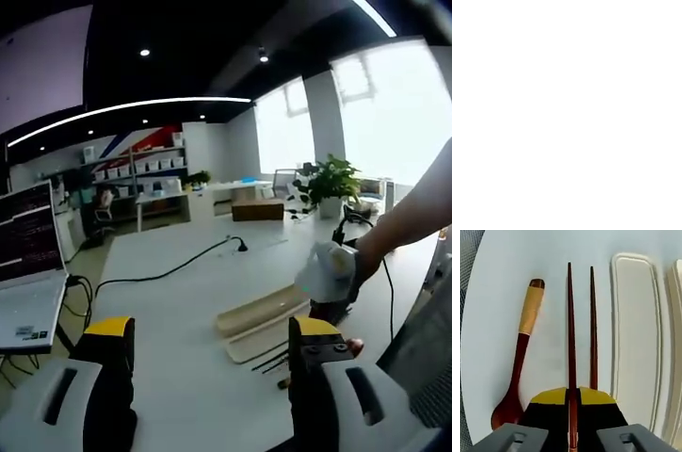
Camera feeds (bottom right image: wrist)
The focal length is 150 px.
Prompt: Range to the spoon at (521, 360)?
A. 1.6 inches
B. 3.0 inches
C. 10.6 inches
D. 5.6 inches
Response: D

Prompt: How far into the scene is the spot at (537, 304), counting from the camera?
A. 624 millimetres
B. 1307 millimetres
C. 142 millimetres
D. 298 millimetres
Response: C

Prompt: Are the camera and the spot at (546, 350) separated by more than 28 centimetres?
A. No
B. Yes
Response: A

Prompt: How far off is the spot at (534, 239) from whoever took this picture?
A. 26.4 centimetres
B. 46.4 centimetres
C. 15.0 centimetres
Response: C

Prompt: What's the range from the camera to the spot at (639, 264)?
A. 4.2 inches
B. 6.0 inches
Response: B

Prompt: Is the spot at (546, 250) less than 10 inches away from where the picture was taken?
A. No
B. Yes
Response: B

